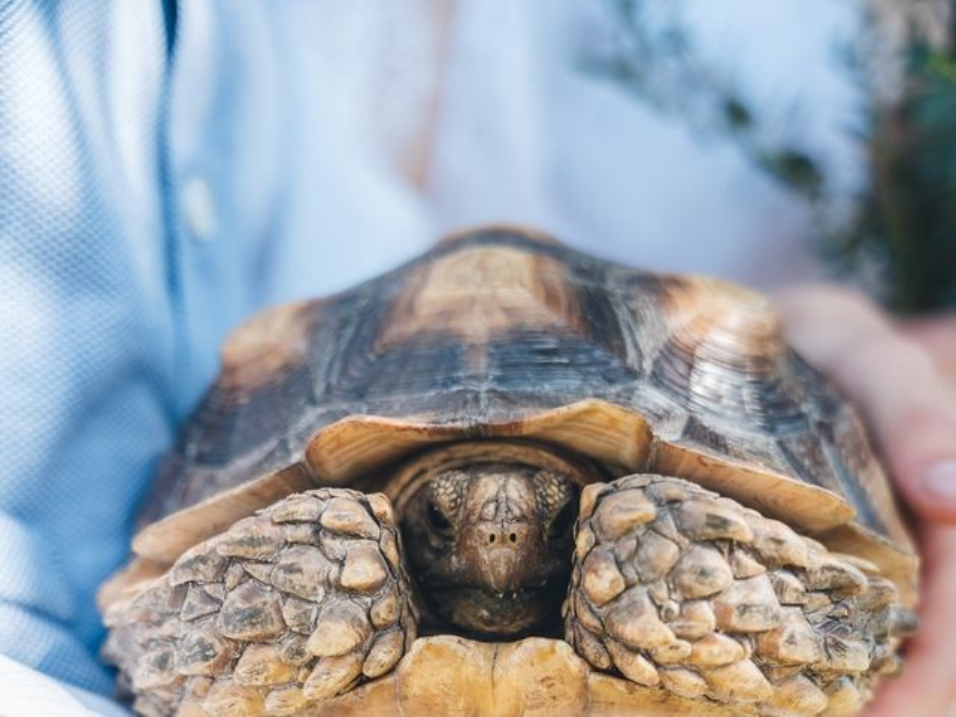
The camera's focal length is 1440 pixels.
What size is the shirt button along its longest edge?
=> 11mm.
